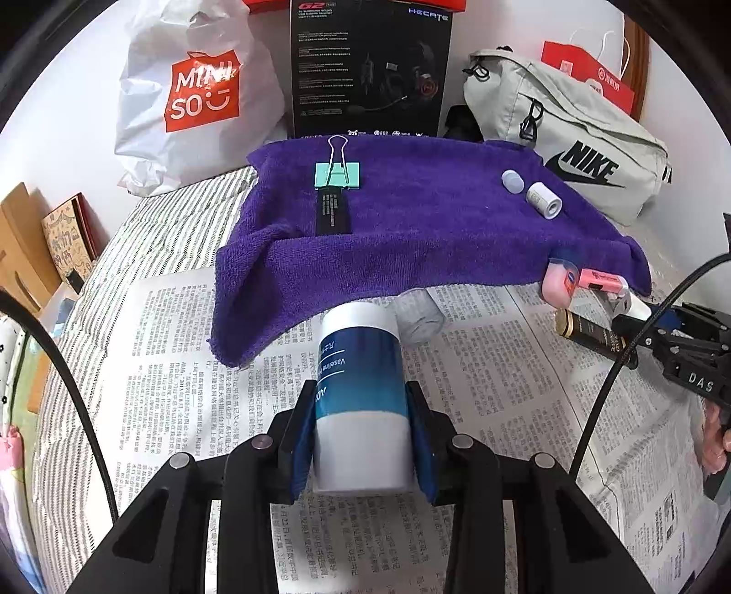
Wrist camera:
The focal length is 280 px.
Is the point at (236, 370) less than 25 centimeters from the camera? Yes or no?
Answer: yes
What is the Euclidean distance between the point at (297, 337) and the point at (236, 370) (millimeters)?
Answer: ~37 millimeters
